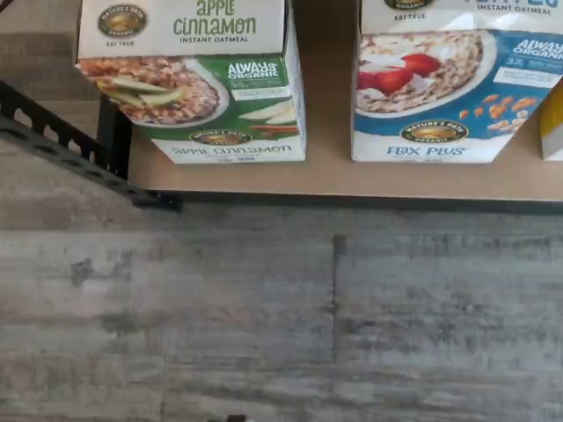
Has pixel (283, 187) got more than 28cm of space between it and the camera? Yes.
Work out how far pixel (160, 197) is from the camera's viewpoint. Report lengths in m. ~0.533m.
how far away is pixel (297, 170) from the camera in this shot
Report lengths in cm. ~49.9cm.
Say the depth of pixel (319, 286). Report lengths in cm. ~55.8cm.
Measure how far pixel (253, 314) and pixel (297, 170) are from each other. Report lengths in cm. ~16.6cm.
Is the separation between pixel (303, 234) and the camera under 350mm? No.
